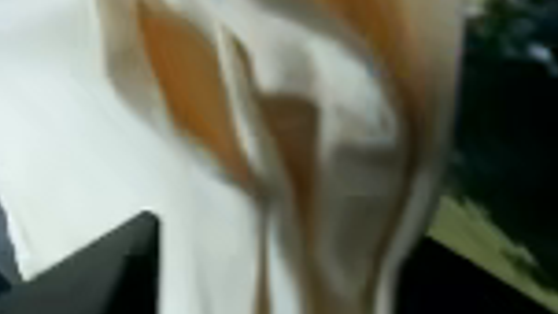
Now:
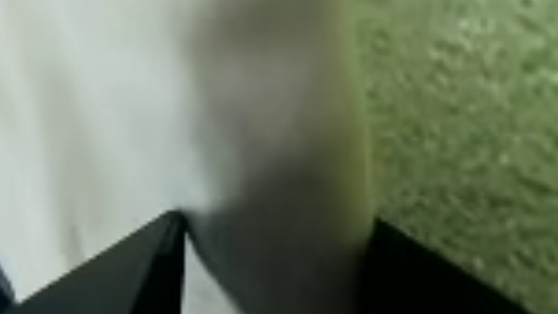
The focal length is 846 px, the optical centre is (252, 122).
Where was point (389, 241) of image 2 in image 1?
on the gripper
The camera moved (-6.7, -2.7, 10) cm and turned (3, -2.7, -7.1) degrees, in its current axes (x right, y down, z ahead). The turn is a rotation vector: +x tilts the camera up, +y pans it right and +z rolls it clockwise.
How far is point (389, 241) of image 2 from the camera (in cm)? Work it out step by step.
In image 1: it moves with the camera, so can't triangulate
Depth ≈ 14.6 cm
